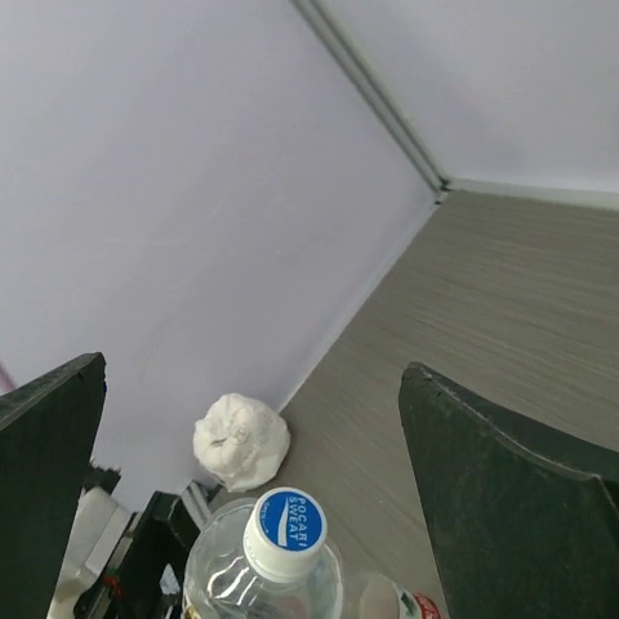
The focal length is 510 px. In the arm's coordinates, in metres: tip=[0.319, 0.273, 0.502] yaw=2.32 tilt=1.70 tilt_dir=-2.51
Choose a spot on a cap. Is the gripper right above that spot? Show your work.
Cap: pixel (285, 531)
Spot straight below the gripper: right of the picture
Error right in the picture ≈ -0.038 m
Error up in the picture ≈ -0.013 m
Picture right, in the arm's axes = (cos(yaw), sin(yaw)) = (cos(2.32), sin(2.32)) = (-0.681, 0.732)
Picture up, in the arm's axes = (-sin(yaw), cos(yaw)) = (-0.732, -0.681)
Move = error right * picture right + error up * picture up = -0.038 * (-0.681, 0.732) + (-0.013) * (-0.732, -0.681) = (0.035, -0.019) m
Target = tip + move = (0.319, 0.273) + (0.035, -0.019) = (0.354, 0.254) m
Distance to move = sqrt(0.035^2 + (-0.019)^2) = 0.040 m
Lined up (within 0.02 m)? 0.040 >= 0.02, so no
